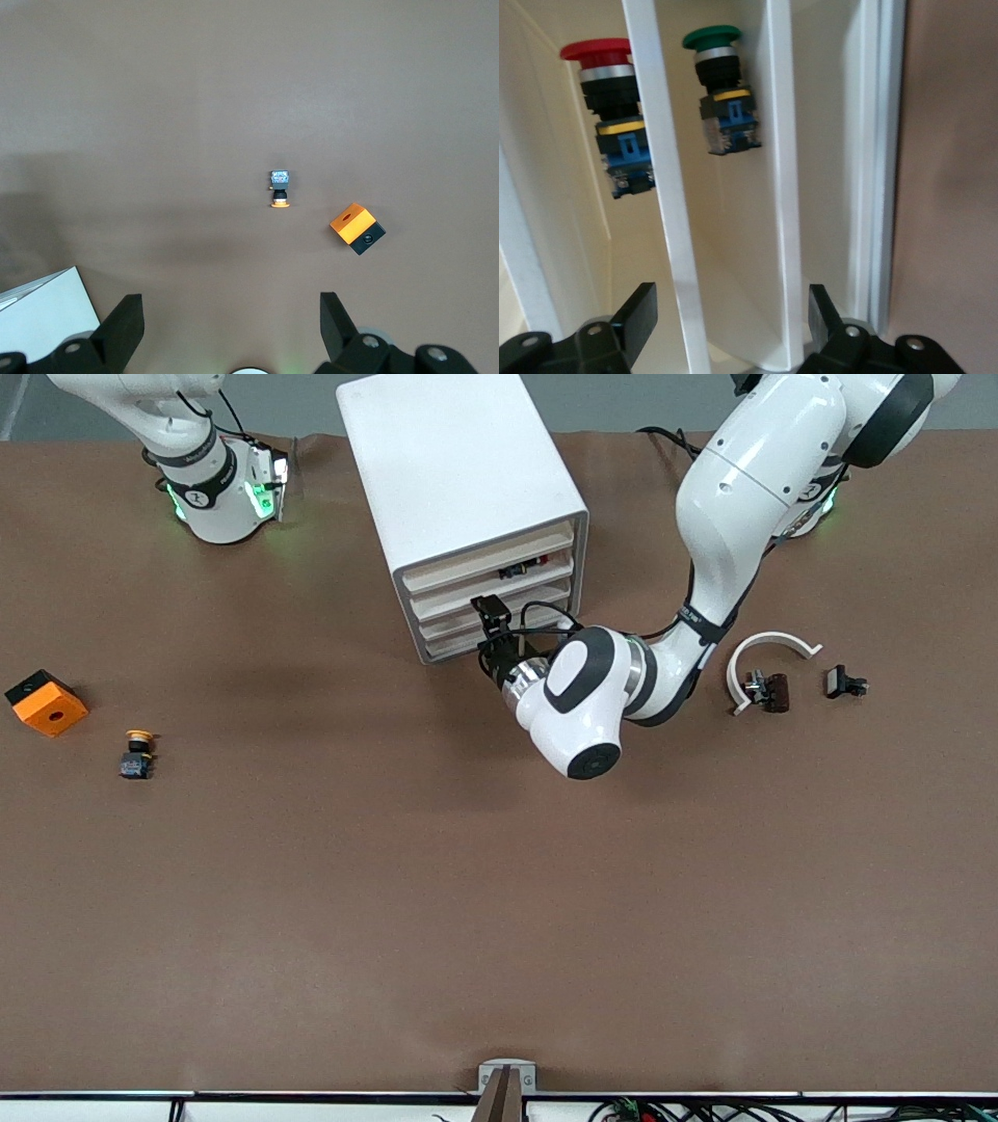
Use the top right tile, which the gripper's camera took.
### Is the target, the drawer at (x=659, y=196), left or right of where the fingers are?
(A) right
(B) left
B

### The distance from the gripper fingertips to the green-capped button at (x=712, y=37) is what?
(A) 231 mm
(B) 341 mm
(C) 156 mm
C

